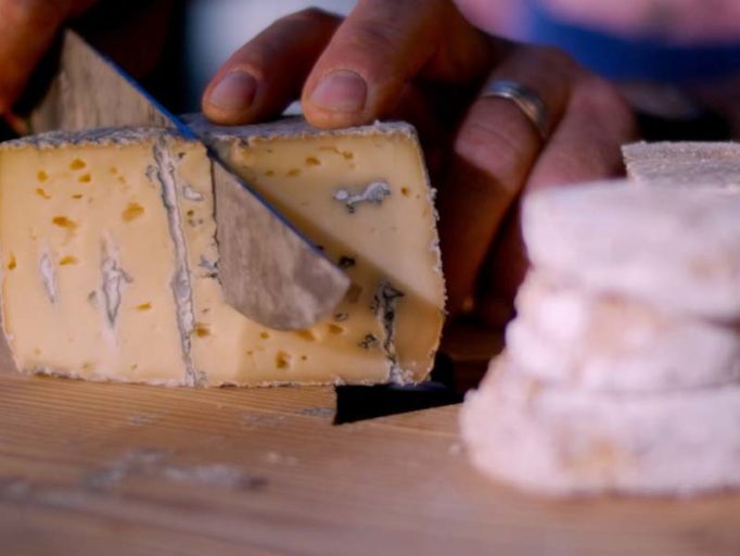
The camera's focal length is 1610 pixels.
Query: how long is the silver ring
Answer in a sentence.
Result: The length of the silver ring is about 24 mm.
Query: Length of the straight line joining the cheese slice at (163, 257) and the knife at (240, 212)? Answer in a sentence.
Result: The vector from the cheese slice at (163, 257) to the knife at (240, 212) has a length of 36 mm.
